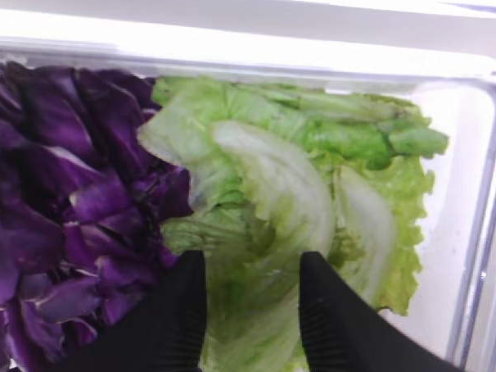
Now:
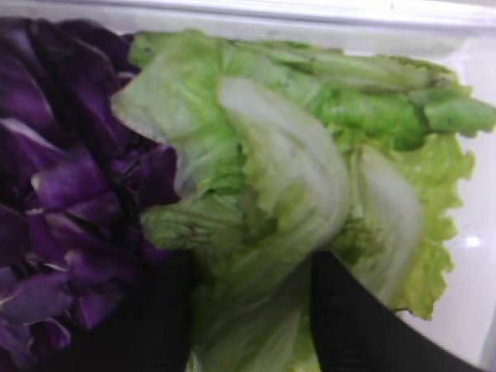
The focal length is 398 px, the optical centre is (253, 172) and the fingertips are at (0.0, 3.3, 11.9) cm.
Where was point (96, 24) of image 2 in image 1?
[127, 71]
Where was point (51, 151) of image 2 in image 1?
[90, 172]
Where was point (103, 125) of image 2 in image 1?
[129, 152]
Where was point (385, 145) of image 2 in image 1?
[359, 165]
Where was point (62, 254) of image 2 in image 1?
[93, 260]
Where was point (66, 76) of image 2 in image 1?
[101, 113]
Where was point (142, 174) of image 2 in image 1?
[161, 192]
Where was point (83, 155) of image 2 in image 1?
[113, 176]
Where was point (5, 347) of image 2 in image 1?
[39, 344]
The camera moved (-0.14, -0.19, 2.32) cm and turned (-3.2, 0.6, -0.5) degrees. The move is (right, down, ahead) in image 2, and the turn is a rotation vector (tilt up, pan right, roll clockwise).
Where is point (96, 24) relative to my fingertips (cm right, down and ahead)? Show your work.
Same point in image 1: (127, 71)
Lens distortion: small
Without the rotation = (127, 71) rotated by (3.2, -0.6, 0.5) degrees = (121, 45)
Shift in x = 121 - 96 = 25 px
Pixels from centre = 121 - 253 = -132 px
Depth = (focal length · move right - pixels from centre · move ahead) / shift = (398 · (-0.14) - (-132) · 2.32) / 25 = (-55.72 - (-306.24)) / 25 = 250.52 / 25 = 10.0 cm
Right of the camera = (x - centre x) · depth / focal length = (96 - 253) · 10.0 / 398 = -3.9 cm
Down from the camera = (y - centre y) · depth / focal length = (24 - 172) · 10.0 / 398 = -3.7 cm
Offset = (right, down, depth) - fingertips = (-3.9, -3.7, 10.0) - (0.0, 3.3, 11.9) = (-3.9, -7.0, -1.9) cm
Between the fingers? no
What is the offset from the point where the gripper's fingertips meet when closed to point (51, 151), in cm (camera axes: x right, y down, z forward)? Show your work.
Same point in image 1: (90, 172)
Lens distortion: small
Without the rotation = (90, 172) rotated by (3.2, -0.6, 0.5) degrees = (85, 148)
Shift in x = 85 - 51 = 34 px
Pixels from centre = 85 - 253 = -168 px
Depth = (focal length · move right - pixels from centre · move ahead) / shift = (398 · (-0.14) - (-168) · 2.32) / 34 = (-55.72 - (-389.76)) / 34 = 334.04 / 34 = 9.8 cm
Right of the camera = (x - centre x) · depth / focal length = (51 - 253) · 9.8 / 398 = -5.0 cm
Down from the camera = (y - centre y) · depth / focal length = (151 - 172) · 9.8 / 398 = -0.5 cm
Offset = (right, down, depth) - fingertips = (-5.0, -0.5, 9.8) - (0.0, 3.3, 11.9) = (-5.0, -3.8, -2.1) cm
Between the fingers? no
